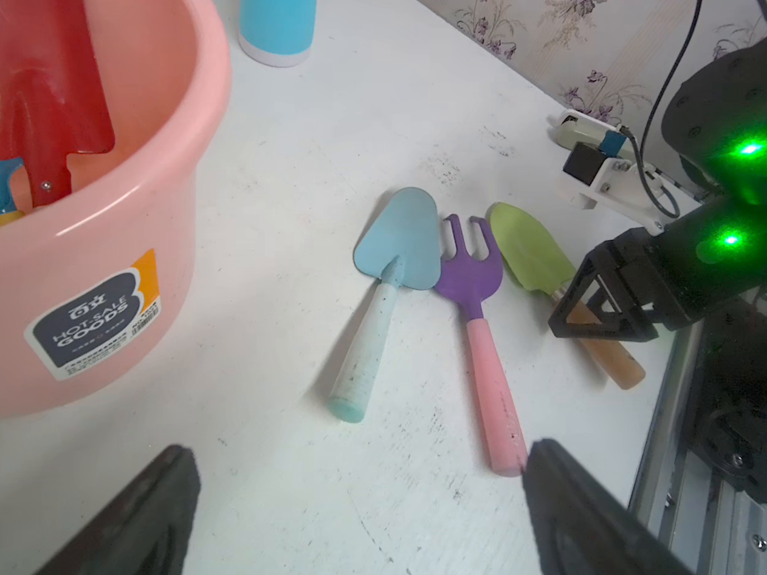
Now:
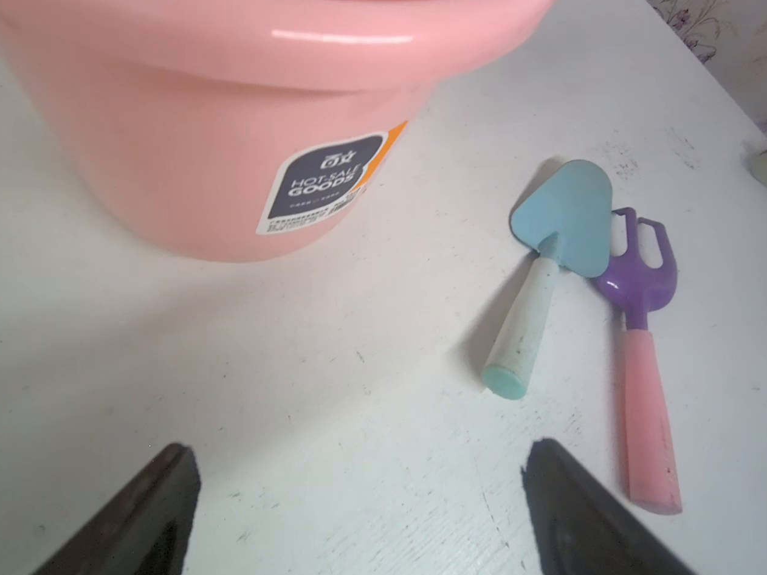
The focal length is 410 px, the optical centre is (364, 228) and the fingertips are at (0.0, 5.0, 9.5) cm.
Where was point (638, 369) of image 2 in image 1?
[479, 354]
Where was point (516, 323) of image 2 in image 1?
[353, 353]
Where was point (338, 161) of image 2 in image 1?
[89, 307]
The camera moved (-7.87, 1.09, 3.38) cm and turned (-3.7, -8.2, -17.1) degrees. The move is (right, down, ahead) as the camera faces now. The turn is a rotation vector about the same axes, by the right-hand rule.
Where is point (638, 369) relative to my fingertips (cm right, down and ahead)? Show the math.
In image 1: (479, 354)
Lens distortion: small
Corrected for the turn = (479, 354) rotated by (3.7, 8.2, 17.1) degrees = (501, 368)
Shift in x = 501 - 638 = -137 px
Pixels from centre = 501 - 364 = 137 px
Depth = (focal length · move right - pixels from centre · move ahead) / shift = (410 · (-7.87) - 137 · 3.38) / (-137) = (-3226.7 - 463.06) / (-137) = -3689.76 / (-137) = 26.9 cm
Right of the camera ≈ 18.0 cm
Down from the camera ≈ 8.7 cm
Offset = (right, down, depth) - fingertips = (18.0, 8.7, 26.9) - (0.0, 5.0, 9.5) = (18.0, 3.7, 17.4) cm
Between the fingers? no
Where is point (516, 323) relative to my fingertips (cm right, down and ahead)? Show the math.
In image 1: (353, 353)
Lens distortion: small
Corrected for the turn = (353, 353) rotated by (3.7, 8.2, 17.1) degrees = (379, 325)
Shift in x = 379 - 516 = -137 px
Pixels from centre = 379 - 364 = 15 px
Depth = (focal length · move right - pixels from centre · move ahead) / shift = (410 · (-7.87) - 15 · 3.38) / (-137) = (-3226.7 - 50.7) / (-137) = -3277.4 / (-137) = 23.9 cm
Right of the camera ≈ 8.9 cm
Down from the camera ≈ 5.2 cm
Offset = (right, down, depth) - fingertips = (8.9, 5.2, 23.9) - (0.0, 5.0, 9.5) = (8.9, 0.2, 14.4) cm
Between the fingers? no
